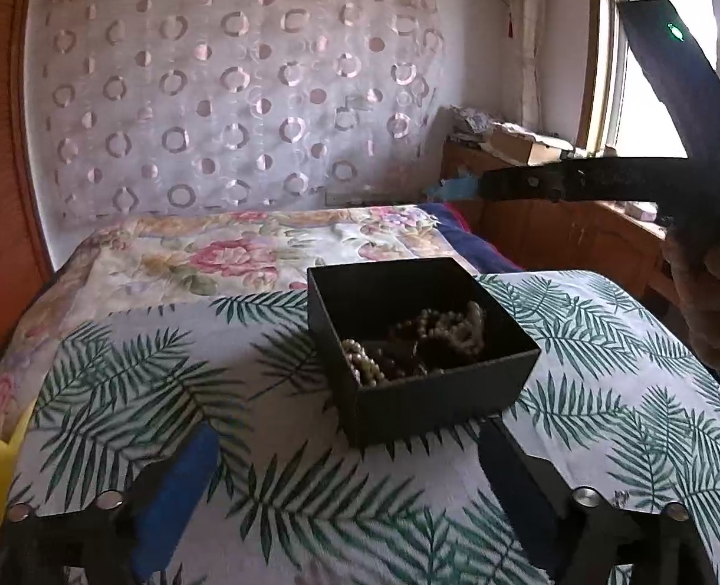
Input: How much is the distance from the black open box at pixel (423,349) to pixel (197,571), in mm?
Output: approximately 214 millimetres
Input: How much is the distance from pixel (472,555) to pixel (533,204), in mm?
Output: approximately 1737 millimetres
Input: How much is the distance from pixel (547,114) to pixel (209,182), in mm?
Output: approximately 2027 millimetres
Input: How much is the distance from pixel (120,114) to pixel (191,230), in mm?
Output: approximately 1031 millimetres
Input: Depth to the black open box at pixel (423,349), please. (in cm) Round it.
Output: approximately 27 centimetres
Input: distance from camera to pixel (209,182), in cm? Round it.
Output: approximately 184 centimetres
